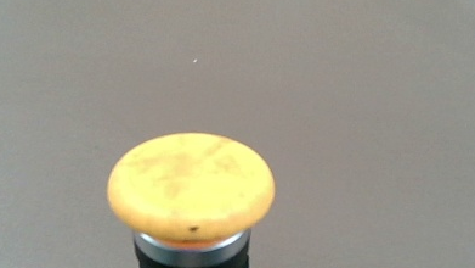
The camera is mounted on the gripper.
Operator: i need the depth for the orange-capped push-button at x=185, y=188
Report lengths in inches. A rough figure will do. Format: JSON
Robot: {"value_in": 4}
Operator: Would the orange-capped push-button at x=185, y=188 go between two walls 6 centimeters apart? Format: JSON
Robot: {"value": true}
